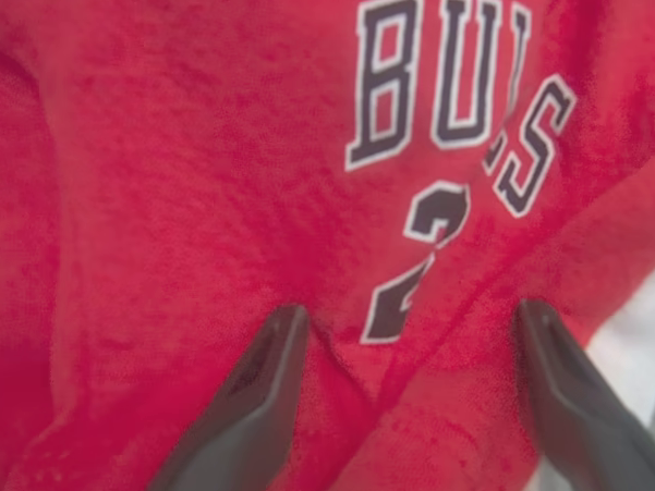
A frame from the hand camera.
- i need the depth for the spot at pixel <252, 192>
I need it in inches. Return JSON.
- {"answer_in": 3.5}
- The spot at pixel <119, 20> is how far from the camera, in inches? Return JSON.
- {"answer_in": 3.4}
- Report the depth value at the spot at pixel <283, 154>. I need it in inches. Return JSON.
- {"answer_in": 3.4}
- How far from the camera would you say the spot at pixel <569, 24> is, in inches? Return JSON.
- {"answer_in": 3.6}
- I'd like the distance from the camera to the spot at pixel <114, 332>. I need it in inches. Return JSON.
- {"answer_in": 3.6}
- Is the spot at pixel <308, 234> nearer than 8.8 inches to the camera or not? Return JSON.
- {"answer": true}
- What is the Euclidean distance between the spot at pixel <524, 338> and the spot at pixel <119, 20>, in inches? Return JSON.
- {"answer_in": 3.2}
